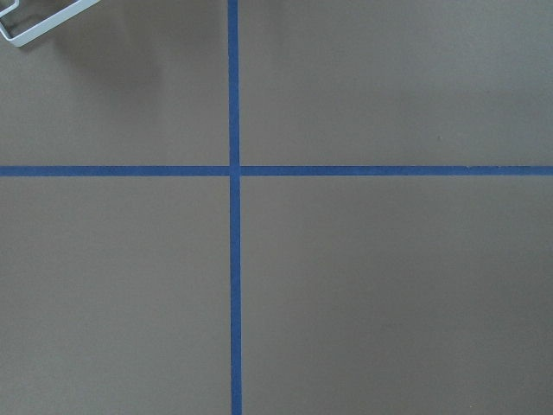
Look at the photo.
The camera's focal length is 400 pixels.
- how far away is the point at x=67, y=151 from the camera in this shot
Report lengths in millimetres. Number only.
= 377
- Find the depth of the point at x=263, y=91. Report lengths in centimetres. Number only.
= 39.0
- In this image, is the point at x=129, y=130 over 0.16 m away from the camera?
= yes
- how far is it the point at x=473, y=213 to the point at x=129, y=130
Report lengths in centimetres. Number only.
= 34.6
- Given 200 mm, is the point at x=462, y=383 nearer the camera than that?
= no
